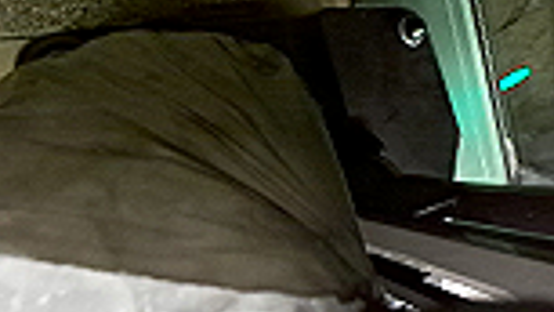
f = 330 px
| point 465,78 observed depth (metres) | 0.778 |
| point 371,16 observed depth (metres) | 0.541 |
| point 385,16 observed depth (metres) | 0.552 |
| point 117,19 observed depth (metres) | 0.659 |
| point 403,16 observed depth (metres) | 0.557 |
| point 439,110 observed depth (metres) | 0.573 |
